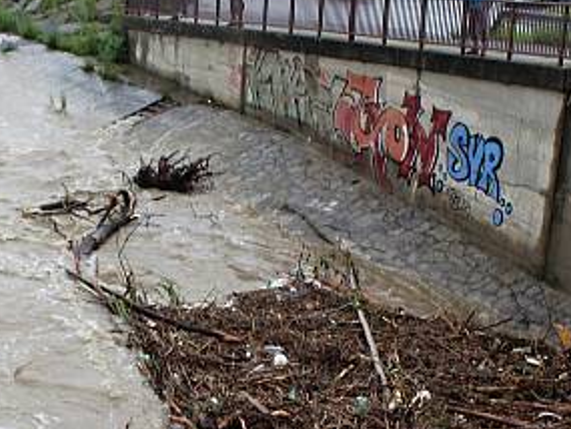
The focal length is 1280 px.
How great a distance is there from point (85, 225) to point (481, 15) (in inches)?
327

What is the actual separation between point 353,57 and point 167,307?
33.4ft

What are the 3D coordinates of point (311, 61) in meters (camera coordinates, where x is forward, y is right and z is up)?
(29.32, 0.57, 3.47)

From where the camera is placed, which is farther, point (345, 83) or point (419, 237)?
point (345, 83)

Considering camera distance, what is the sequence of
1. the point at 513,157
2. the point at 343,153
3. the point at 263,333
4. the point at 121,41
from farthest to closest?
the point at 121,41
the point at 343,153
the point at 513,157
the point at 263,333

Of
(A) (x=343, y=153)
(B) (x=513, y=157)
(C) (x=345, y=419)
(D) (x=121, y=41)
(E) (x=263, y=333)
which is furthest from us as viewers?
(D) (x=121, y=41)

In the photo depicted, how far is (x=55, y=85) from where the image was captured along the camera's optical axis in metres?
37.5

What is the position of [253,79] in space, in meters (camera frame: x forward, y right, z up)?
(31.87, -0.81, 3.34)

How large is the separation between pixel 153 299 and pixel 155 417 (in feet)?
14.9

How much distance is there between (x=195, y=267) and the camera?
22051 millimetres

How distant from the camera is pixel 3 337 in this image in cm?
1795

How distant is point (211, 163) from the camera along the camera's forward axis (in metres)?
29.5

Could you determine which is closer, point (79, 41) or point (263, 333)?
point (263, 333)

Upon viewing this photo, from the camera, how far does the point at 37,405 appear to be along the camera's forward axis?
624 inches

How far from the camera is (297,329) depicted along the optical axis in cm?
1836

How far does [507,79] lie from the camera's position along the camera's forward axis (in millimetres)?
22418

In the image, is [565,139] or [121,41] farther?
[121,41]

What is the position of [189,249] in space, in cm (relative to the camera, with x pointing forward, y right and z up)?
(2320, -175, -64)

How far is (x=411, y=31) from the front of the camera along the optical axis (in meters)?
26.4

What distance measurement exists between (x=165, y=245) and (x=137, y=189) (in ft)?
13.7

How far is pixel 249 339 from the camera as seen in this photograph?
1785 centimetres

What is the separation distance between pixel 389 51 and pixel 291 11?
5185 mm

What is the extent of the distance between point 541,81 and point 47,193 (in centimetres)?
1061
